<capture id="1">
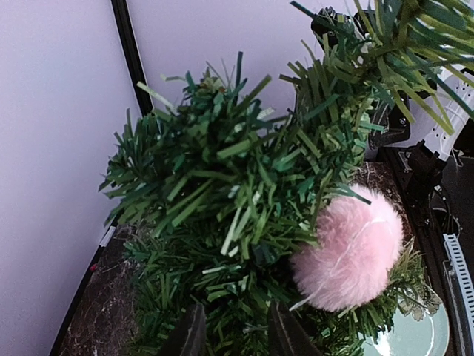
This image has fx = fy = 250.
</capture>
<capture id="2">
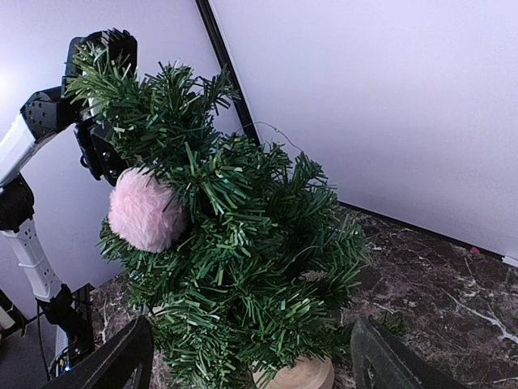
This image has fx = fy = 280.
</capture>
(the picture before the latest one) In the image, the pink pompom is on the right.
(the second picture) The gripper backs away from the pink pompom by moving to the right.
